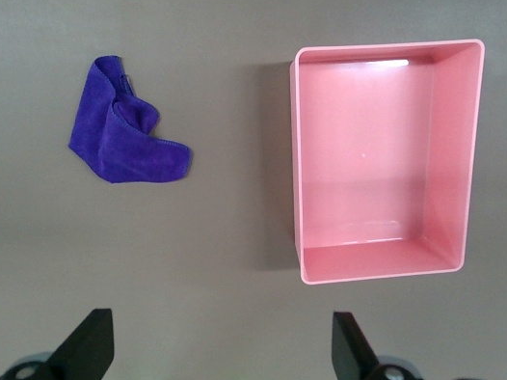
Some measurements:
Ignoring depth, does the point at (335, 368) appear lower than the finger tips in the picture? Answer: yes
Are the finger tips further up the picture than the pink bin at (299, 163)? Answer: no
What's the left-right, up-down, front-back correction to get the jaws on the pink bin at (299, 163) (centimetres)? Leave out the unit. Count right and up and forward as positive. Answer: +7.8, +4.7, +33.7
